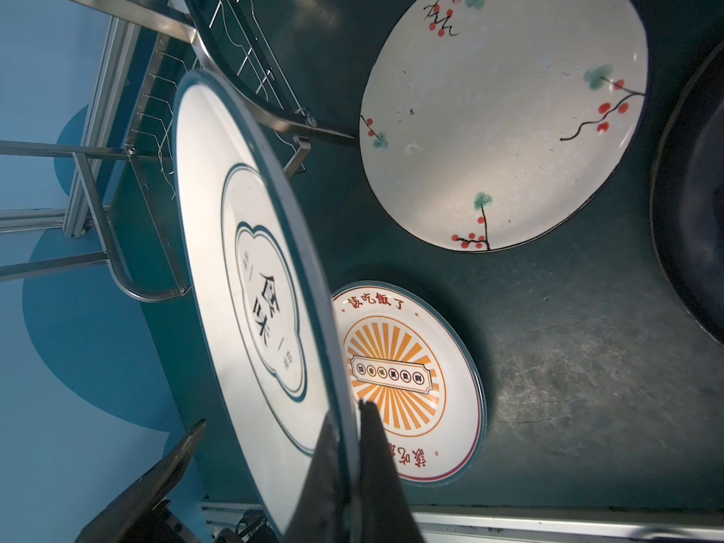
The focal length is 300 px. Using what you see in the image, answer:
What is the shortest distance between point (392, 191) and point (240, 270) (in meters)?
0.17

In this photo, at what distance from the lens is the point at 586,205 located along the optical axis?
222 mm

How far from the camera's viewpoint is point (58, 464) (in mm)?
573

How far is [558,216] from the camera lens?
219mm

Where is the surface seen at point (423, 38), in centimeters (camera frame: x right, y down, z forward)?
(4.9, -17.6, 24.2)

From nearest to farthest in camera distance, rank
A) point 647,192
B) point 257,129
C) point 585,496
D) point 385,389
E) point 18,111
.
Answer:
point 257,129 < point 647,192 < point 585,496 < point 385,389 < point 18,111

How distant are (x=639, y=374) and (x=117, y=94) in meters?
0.73

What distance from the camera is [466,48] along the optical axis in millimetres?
229

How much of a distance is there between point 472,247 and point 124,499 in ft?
0.98

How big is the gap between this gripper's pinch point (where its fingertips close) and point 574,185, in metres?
0.21

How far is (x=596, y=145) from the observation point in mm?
200

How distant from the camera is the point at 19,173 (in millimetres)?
552

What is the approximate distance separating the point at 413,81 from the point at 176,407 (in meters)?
0.84

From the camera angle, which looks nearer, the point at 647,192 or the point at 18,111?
the point at 647,192

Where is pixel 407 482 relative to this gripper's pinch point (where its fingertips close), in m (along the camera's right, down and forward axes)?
(0.055, 0.163, 0.245)

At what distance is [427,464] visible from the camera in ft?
1.07

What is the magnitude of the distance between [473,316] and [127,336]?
81.8 cm

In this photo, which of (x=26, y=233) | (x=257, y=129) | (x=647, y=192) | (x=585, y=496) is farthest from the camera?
(x=26, y=233)

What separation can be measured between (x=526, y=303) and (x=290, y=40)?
0.34 metres

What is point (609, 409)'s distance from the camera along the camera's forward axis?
0.24 metres

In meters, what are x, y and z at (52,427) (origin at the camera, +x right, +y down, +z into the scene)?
(-0.628, 0.294, 0.582)

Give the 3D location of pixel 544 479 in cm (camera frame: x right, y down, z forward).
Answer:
(15.1, 16.2, 27.8)

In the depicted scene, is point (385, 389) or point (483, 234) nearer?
point (483, 234)

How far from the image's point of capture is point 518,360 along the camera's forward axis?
0.27m

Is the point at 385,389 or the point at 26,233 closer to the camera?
the point at 385,389

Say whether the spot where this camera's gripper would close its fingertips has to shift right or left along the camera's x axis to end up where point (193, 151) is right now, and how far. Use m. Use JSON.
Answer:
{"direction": "left", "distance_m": 0.075}

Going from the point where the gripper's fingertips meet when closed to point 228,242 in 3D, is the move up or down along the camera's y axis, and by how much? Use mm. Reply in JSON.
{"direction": "up", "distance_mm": 60}
